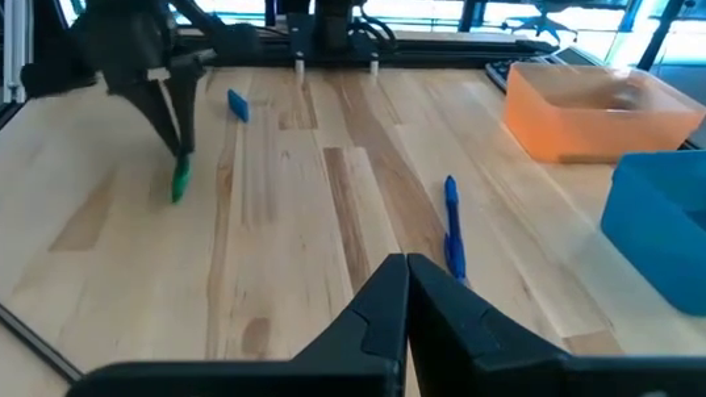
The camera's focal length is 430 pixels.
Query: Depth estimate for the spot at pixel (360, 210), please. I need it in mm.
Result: 368 millimetres
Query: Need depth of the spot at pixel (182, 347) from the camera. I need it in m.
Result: 0.254 metres
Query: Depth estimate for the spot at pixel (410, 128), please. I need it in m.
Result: 0.491 metres
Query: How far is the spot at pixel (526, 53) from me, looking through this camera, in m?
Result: 0.687 metres
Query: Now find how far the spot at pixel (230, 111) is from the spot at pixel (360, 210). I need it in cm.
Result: 22.3 centimetres
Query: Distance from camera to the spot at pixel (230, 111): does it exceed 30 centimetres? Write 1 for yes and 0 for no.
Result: 1
